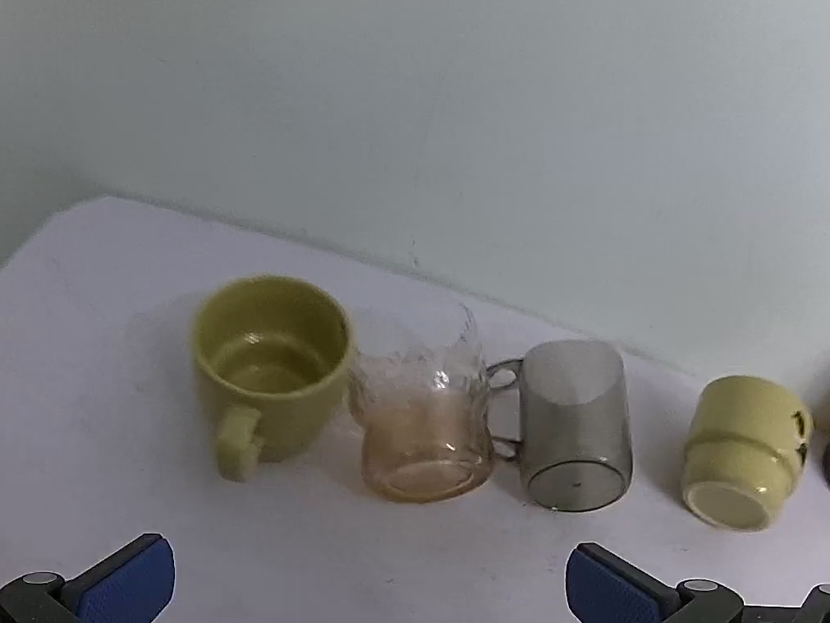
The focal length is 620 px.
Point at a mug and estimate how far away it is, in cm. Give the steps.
Position in the image: (270, 340)
Edges: (252, 277), (298, 451)
Span in pixels = √((298 − 252)² + (451 − 277)²) = 180 px
Real span ≈ 10.2 cm
Distance from the camera = focal length × real span ÷ span in pixels = 620 × 10.2 ÷ 180 = 35.1 cm
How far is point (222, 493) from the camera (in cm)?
33.8
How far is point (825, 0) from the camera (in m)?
0.229
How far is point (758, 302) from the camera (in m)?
0.397
